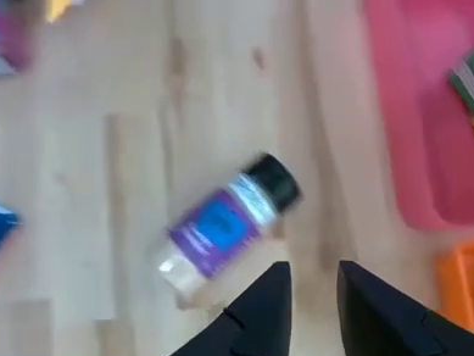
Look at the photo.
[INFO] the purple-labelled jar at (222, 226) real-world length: 11.0 centimetres.
